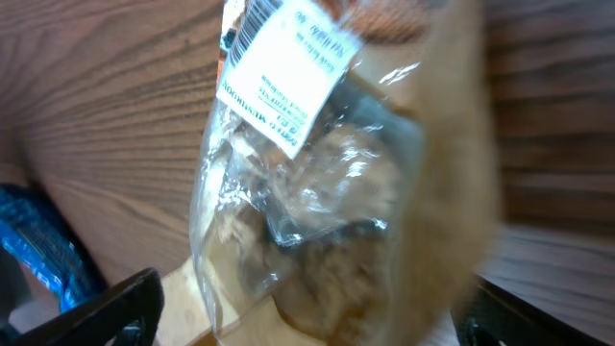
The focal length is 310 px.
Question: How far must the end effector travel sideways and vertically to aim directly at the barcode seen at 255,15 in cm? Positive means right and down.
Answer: -1.7, -7.5

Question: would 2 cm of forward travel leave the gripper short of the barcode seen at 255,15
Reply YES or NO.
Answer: YES.

